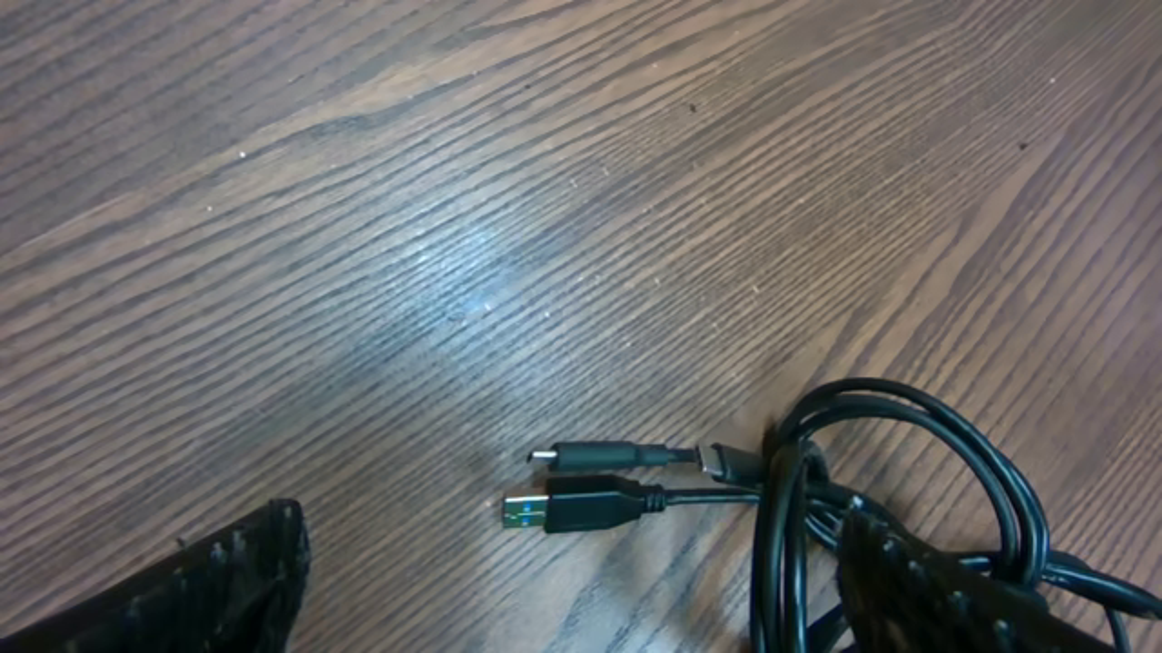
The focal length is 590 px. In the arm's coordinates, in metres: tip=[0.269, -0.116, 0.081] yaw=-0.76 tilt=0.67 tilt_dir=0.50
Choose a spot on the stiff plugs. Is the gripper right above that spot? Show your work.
Stiff plugs: at (590, 505)
Spot straight below the gripper: (518, 492)
Gap right in the picture: about 0.021 m
Gap up in the picture: about -0.003 m
Picture right, in the arm's axes = (cos(yaw), sin(yaw)) = (cos(-0.76), sin(-0.76)) = (0.725, -0.689)
Picture up, in the arm's axes = (-sin(yaw), cos(yaw)) = (0.689, 0.725)
Move = gap right * picture right + gap up * picture up = 0.021 * (0.725, -0.689) + (-0.003) * (0.689, 0.725) = (0.013, -0.017) m
Target = tip + move = (0.269, -0.116) + (0.013, -0.017) = (0.282, -0.133) m
Distance to move = sqrt(0.013^2 + (-0.017)^2) = 0.021 m
Lined up (within 0.02 m)? 0.021 >= 0.02, so no
